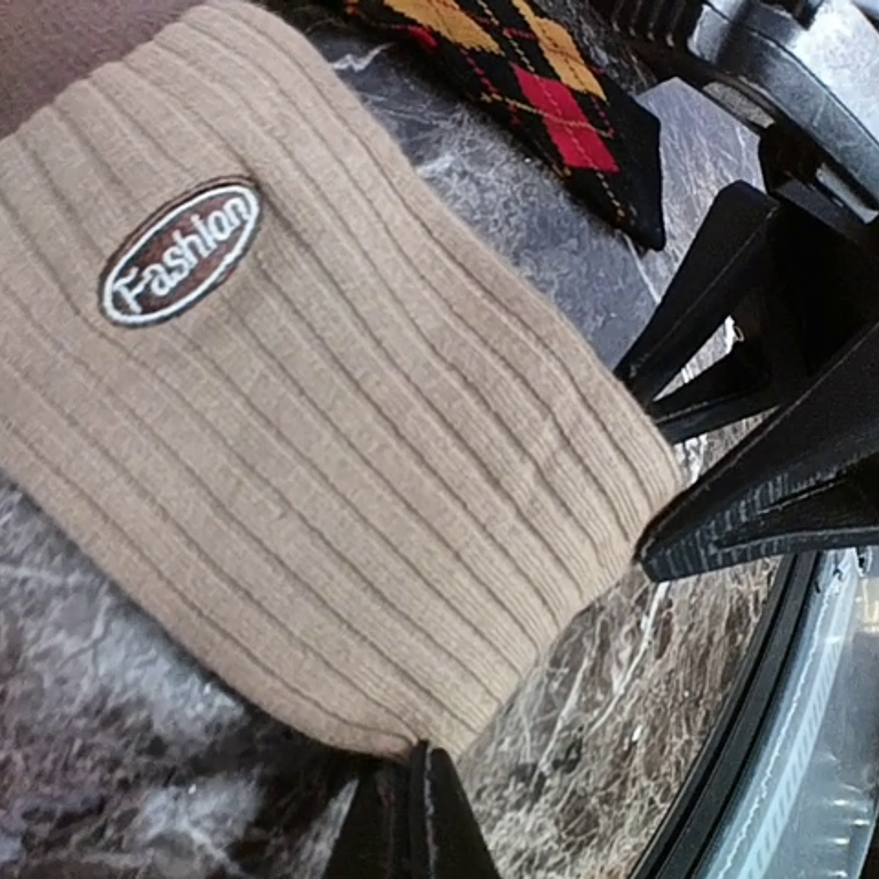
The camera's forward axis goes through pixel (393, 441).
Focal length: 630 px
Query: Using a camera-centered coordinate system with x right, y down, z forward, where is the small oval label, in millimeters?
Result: (-32, -29, 89)
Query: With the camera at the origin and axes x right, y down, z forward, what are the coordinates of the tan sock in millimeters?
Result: (-38, -30, 85)
